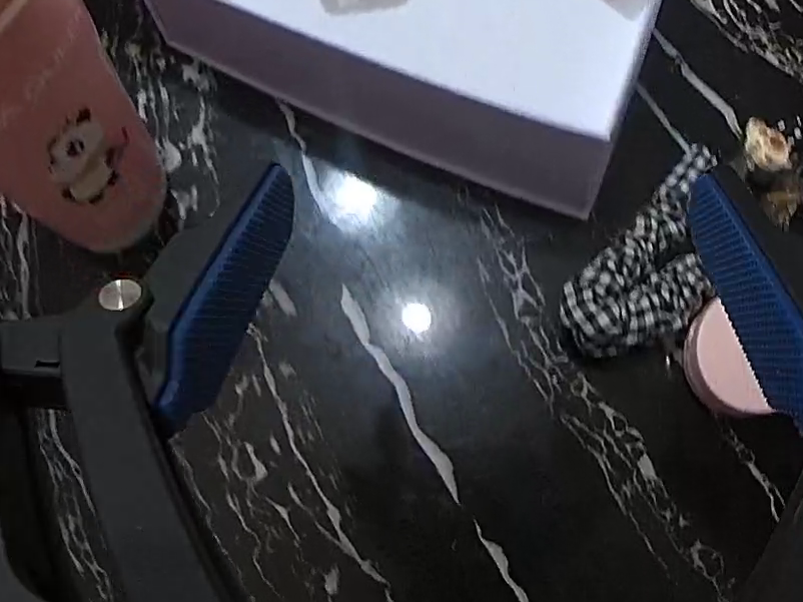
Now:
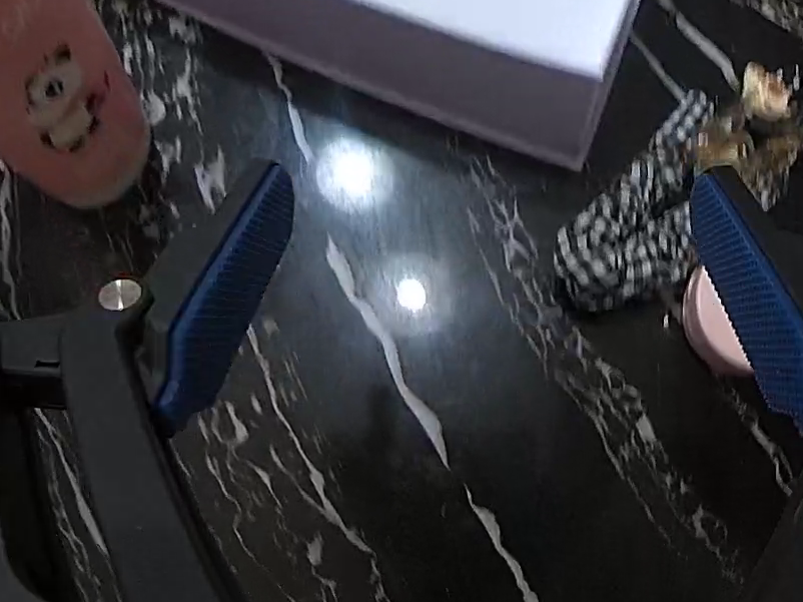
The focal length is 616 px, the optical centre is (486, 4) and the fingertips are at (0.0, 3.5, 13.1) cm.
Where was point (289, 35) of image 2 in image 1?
[302, 86]
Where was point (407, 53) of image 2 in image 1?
[417, 106]
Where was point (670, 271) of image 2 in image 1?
[672, 321]
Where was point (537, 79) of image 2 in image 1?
[544, 133]
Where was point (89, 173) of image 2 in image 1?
[108, 222]
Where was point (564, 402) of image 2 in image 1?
[569, 441]
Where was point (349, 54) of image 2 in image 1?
[361, 106]
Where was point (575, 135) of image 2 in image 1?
[582, 186]
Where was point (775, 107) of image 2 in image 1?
[776, 160]
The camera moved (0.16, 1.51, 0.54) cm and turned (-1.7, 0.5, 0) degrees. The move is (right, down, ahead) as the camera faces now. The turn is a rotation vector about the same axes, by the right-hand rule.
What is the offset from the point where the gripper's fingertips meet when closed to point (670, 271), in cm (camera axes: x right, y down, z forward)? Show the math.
In image 1: (672, 321)
Lens distortion: too large to triangulate
Depth by eye: about 18.2 cm
Right of the camera: about 6.0 cm
Down from the camera: about 8.8 cm
From the fingertips = (right, down, depth) - fingertips = (6.0, 8.8, 18.2) - (0.0, 3.5, 13.1) = (6.0, 5.3, 5.1) cm
Would the fingertips close on that exact spot? no
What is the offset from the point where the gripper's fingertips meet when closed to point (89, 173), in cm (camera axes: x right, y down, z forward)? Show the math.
In image 1: (108, 222)
Lens distortion: too large to triangulate
Depth by eye: about 19.0 cm
Right of the camera: about -14.9 cm
Down from the camera: about 6.4 cm
From the fingertips = (right, down, depth) - fingertips = (-14.9, 6.4, 19.0) - (0.0, 3.5, 13.1) = (-14.9, 2.9, 5.9) cm
Would the fingertips close on that exact spot? no
